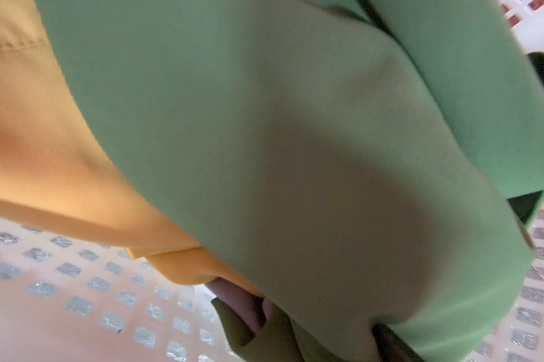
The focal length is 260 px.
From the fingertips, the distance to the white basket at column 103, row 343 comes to 5 cm.
